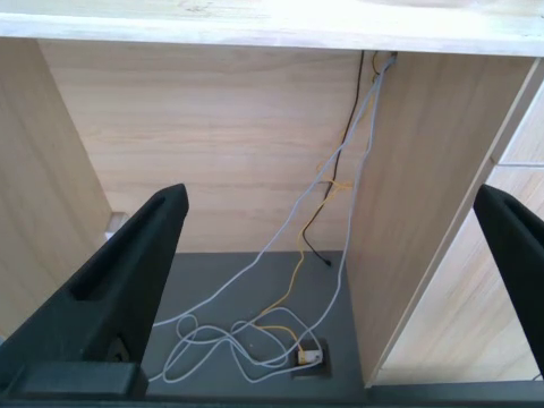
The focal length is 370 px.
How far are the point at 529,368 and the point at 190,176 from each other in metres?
1.04

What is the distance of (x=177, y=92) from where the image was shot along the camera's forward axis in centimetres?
97.0

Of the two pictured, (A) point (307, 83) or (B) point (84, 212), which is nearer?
(A) point (307, 83)

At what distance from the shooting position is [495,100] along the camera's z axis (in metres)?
0.42

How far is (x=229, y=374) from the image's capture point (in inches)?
45.16

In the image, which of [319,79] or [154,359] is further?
[154,359]

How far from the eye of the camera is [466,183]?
47.8cm

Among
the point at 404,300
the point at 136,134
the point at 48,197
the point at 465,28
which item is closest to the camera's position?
the point at 465,28

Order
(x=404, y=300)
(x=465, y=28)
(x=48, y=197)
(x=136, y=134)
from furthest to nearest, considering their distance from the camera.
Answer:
(x=136, y=134), (x=48, y=197), (x=404, y=300), (x=465, y=28)

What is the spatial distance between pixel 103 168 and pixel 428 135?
91.5 cm

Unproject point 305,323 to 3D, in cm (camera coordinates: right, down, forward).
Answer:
(11.2, 39.0, 123.1)

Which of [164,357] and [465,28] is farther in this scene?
[164,357]

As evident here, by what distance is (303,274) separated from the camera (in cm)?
134.1

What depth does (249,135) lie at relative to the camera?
3.452 feet

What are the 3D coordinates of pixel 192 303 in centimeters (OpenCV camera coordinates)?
(-26.1, 33.2, 129.9)

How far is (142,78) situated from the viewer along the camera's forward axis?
3.114ft

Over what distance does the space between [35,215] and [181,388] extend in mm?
620

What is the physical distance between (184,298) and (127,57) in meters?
0.77

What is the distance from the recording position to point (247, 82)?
3.095ft

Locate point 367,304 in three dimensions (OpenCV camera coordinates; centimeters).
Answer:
(26.8, 27.9, 103.6)

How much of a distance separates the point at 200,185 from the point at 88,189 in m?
0.30

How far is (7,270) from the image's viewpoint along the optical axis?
819mm

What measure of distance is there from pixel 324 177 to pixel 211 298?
56.0 cm
